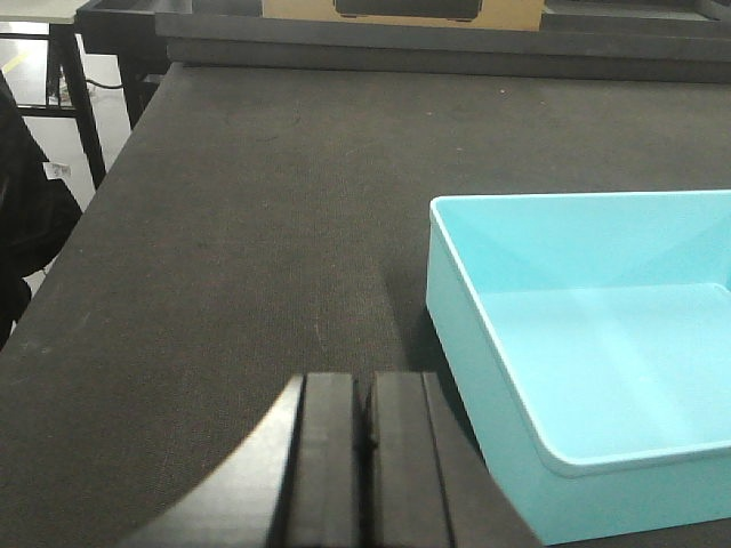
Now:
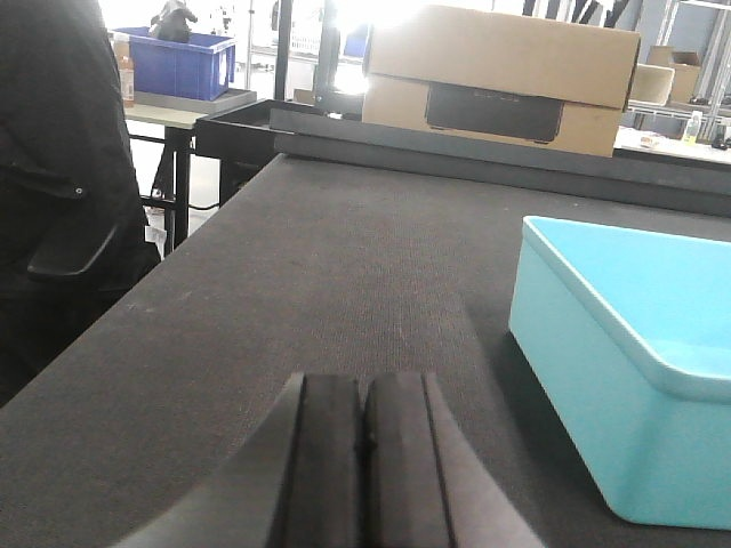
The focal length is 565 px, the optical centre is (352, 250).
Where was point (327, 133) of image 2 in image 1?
[224, 34]
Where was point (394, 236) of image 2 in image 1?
[309, 182]
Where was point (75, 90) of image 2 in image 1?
out of view
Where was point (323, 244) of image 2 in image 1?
[233, 209]
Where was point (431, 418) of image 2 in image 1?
on the gripper
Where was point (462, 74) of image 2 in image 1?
out of view
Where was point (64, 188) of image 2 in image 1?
out of view
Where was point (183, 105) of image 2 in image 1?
out of view
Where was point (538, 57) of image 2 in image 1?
out of view
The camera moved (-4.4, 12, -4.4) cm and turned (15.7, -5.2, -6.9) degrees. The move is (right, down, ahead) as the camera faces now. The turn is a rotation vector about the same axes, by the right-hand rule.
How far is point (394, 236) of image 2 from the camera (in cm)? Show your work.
Same point in image 1: (309, 182)
Lens distortion: small
Without the rotation = (309, 182) rotated by (-15.7, 5.2, 6.9) degrees = (360, 336)
Shift in y = 336 - 236 = 100 px
Pixels from centre = 336 - 250 = 86 px
Depth = (focal length * move down - pixels from centre * move ahead) / shift = (565 * 12 - 86 * (-4.4)) / 100 = (6780 - (-378.4)) / 100 = 7158.4 / 100 = 71.6 cm
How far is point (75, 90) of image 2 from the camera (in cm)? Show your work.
Same point in image 1: out of view, so can't triangulate
Estimated depth ~ 92.7 cm
